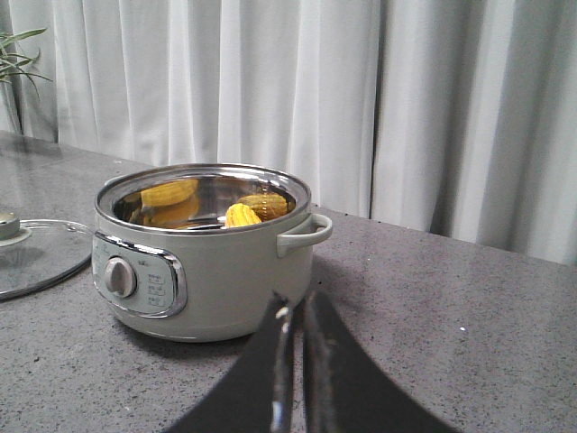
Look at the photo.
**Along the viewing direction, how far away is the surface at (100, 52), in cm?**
Somewhere near 109.2 cm.

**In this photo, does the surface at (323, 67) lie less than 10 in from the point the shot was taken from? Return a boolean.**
false

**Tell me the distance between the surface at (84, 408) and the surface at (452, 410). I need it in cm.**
Straight line: 31.8 cm.

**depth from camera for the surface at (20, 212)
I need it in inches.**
About 31.3 in from the camera.

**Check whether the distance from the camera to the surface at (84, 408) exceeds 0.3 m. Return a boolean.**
true

